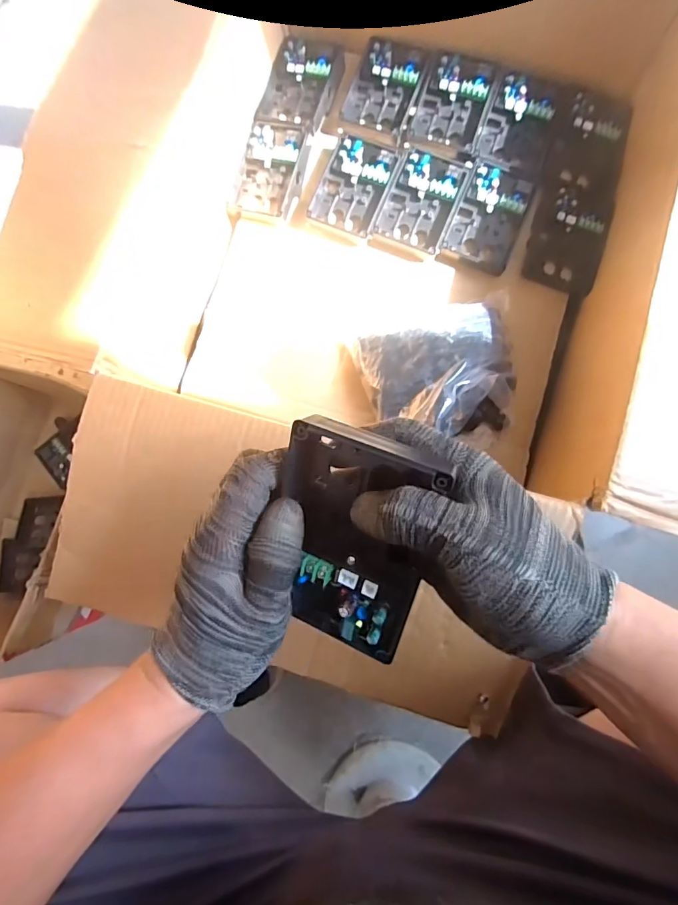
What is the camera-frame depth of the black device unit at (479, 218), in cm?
56.5
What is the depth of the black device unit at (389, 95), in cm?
57.9
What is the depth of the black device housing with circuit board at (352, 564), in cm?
24.7
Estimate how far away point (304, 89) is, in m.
0.58
